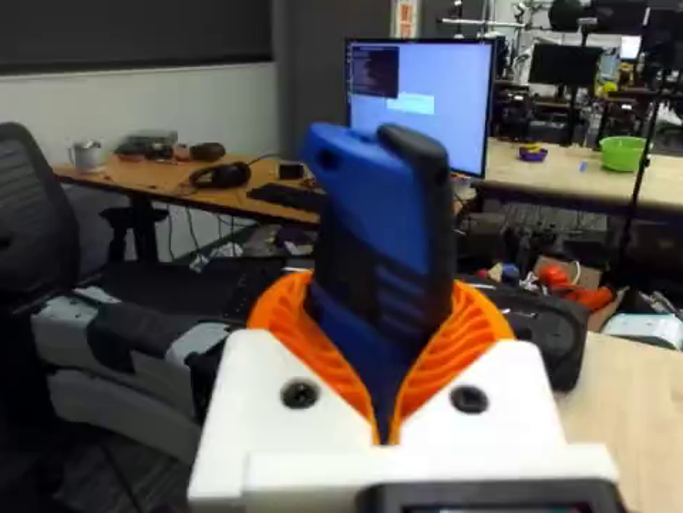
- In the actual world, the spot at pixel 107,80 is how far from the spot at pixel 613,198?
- 1.99 m
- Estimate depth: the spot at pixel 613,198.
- 1.79 m
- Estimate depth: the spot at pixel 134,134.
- 2.20 m
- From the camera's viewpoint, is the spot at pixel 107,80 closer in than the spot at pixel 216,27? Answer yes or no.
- yes
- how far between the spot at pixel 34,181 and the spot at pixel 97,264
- 0.56 m
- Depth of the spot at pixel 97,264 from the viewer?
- 2.21 m
